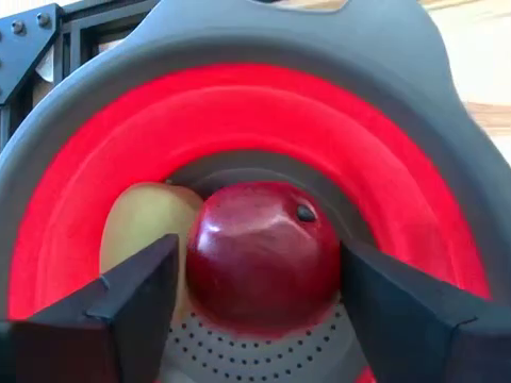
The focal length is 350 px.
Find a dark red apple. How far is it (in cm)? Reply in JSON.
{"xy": [264, 265], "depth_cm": 9.6}
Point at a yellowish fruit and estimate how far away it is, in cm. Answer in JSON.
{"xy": [154, 209], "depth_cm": 16.1}
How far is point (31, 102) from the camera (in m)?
0.235
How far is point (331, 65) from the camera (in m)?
0.112
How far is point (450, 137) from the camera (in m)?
0.101
